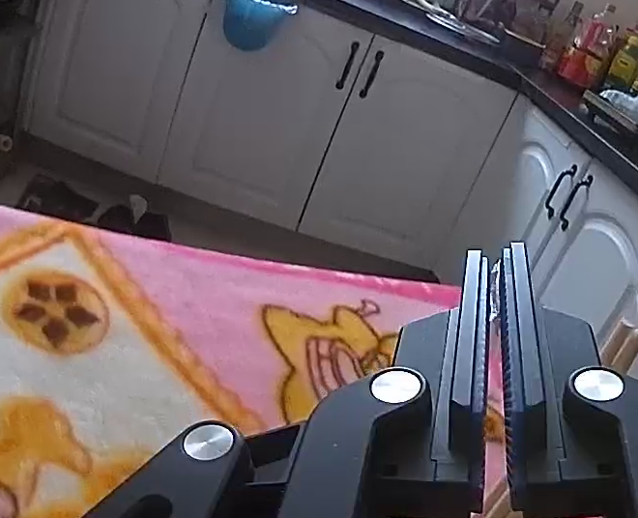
Input: Could you estimate how far the spot at <318, 72> is from the camera?
Output: approx. 1.40 meters
Input: Compute the norm of the vector from the spot at <233, 98> to the spot at <232, 250>.
Output: approx. 0.40 meters
Input: Find the distance between the spot at <245, 509> and the camera.
Output: approx. 0.07 meters
Input: For this image, determine the depth of the spot at <362, 466>.
Output: approx. 0.07 meters
Input: What's the camera's distance to the spot at <67, 129>?
Output: approx. 1.49 meters
Input: If I'm looking through this camera, how far away is the spot at <615, 158>?
Output: approx. 0.96 meters
Input: The spot at <233, 98> — depth?
Output: approx. 1.44 meters
Input: Give me the range from the camera to the spot at <232, 250>.
Output: approx. 1.59 meters
